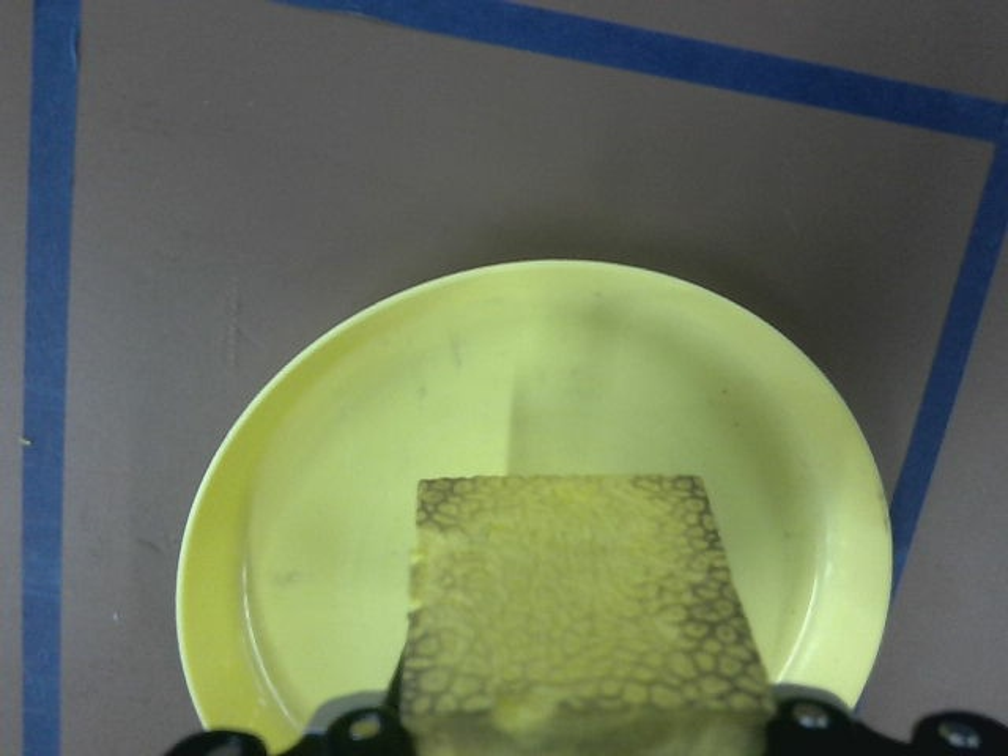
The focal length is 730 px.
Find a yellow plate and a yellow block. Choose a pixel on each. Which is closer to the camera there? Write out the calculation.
Yellow plate: at (520, 345), depth ≈ 18.6 cm
Yellow block: at (575, 607), depth ≈ 12.8 cm
Compare the depths: 12.8 < 18.6
Closer: yellow block
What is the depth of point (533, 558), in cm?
13.7
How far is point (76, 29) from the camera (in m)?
0.164
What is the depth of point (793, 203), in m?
0.189
